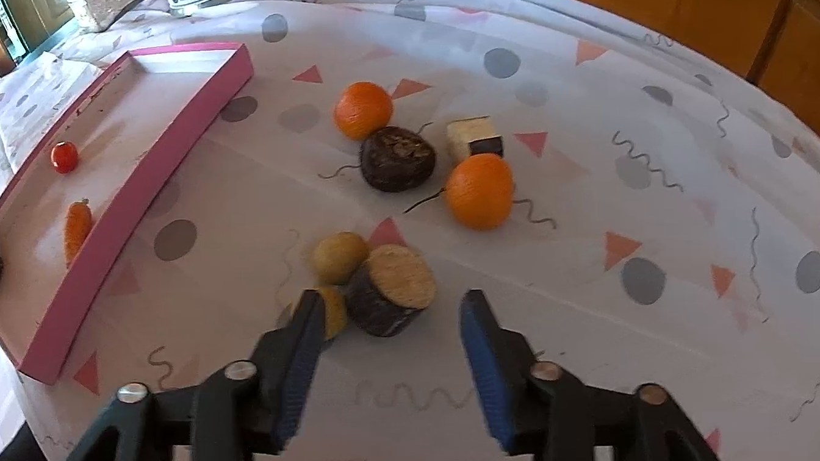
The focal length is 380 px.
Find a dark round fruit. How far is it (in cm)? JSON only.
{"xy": [398, 160], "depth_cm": 21.3}
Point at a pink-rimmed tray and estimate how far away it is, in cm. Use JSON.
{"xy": [147, 110], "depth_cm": 28.8}
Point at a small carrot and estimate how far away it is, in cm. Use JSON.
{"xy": [80, 214], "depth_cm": 19.5}
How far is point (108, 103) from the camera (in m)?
0.311
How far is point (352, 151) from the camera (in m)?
0.245
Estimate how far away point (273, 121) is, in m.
0.266
